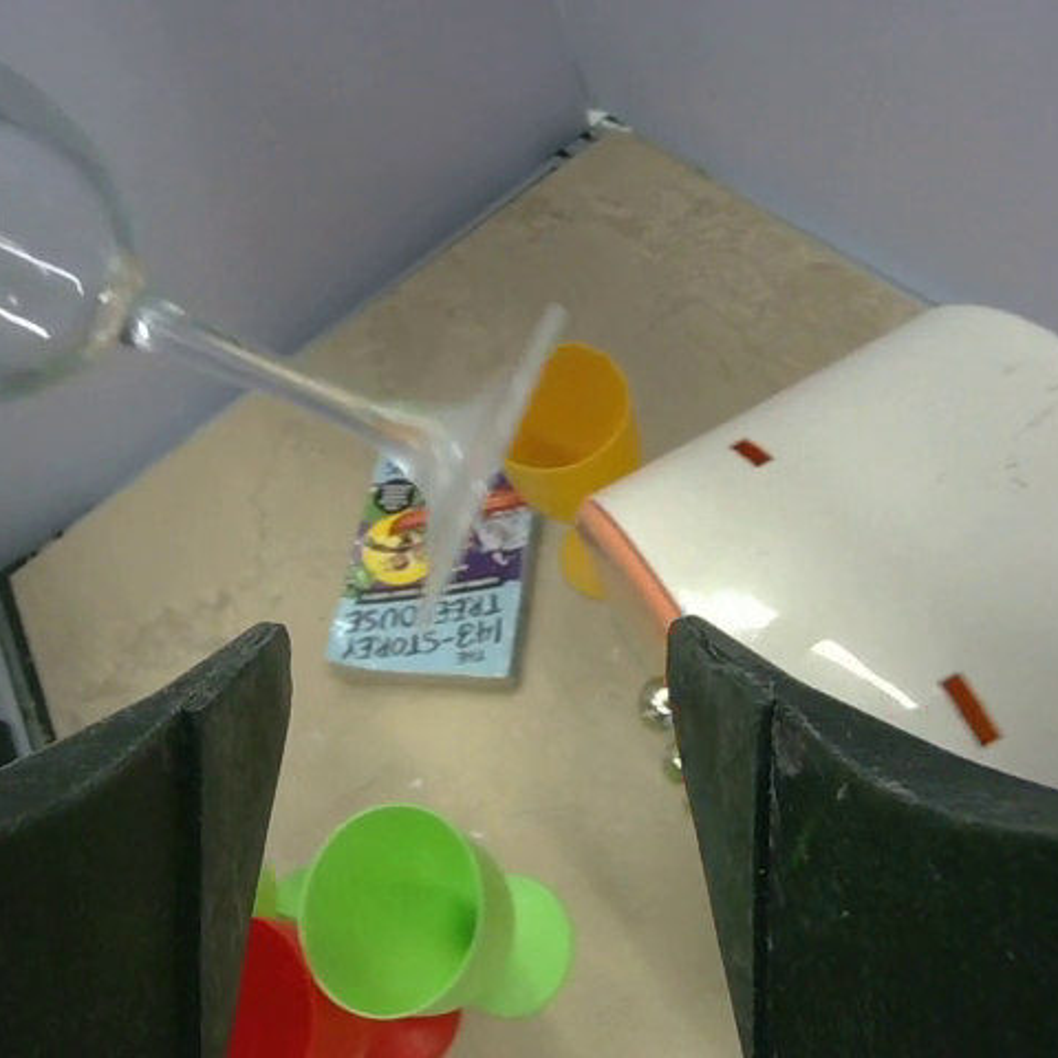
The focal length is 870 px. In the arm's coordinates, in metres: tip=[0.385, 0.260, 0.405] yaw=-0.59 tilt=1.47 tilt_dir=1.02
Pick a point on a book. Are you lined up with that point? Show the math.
Book: pixel (472, 638)
Where the gripper would land if lowered vertically: (711, 941)
Error right in the picture ≈ -0.128 m
Error up in the picture ≈ 0.189 m
Picture right, in the arm's axes = (cos(yaw), sin(yaw)) = (cos(-0.59), sin(-0.59)) = (0.831, -0.556)
Picture up, in the arm's axes = (-sin(yaw), cos(yaw)) = (0.556, 0.831)
Move = error right × picture right + error up × picture up = -0.128 × (0.831, -0.556) + 0.189 × (0.556, 0.831) = (-0.001, 0.228) m
Target = tip + move = (0.385, 0.260) + (-0.001, 0.228) = (0.384, 0.488) m
Length of the move = √((-0.001)² + 0.228²) = 0.228 m
Lined up (within 0.02 m)? 0.228 ≥ 0.02, so no
